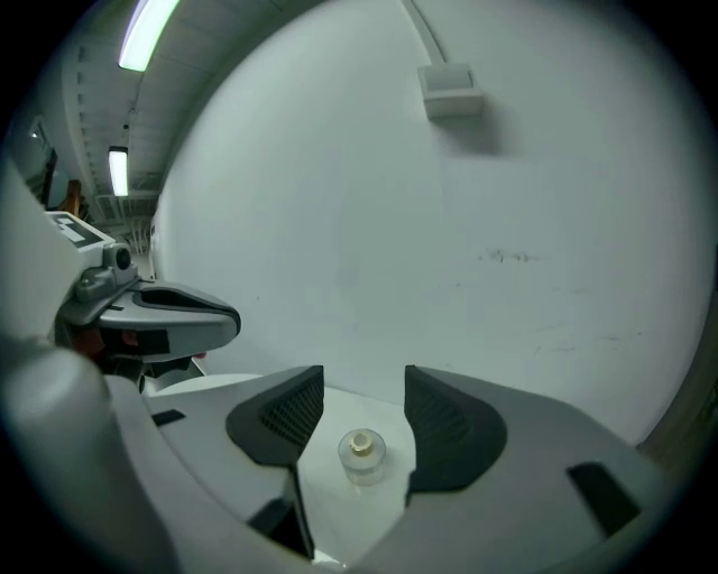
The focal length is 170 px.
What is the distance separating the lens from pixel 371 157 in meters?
0.243

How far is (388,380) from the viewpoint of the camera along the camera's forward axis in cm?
31.8

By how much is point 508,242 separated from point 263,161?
0.550m

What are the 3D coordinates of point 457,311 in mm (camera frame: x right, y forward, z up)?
(149, 239, -41)

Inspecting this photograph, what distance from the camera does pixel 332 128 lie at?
257mm

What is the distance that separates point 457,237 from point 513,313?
14.4cm

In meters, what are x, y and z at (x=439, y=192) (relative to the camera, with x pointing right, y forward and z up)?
(0.114, 0.216, 0.134)

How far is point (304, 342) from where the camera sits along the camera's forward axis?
393mm

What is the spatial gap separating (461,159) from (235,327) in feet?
1.103

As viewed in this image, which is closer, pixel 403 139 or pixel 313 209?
pixel 403 139

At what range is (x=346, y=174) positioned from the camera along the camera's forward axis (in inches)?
10.55

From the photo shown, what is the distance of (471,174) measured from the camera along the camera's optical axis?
19.0cm

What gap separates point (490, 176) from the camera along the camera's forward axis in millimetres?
179

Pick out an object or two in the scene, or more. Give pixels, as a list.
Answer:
- bottle (362, 453)

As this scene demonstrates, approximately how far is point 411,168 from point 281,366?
587mm

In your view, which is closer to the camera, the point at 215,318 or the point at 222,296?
the point at 215,318

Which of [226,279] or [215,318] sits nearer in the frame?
[215,318]

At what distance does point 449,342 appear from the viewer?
9.96 inches
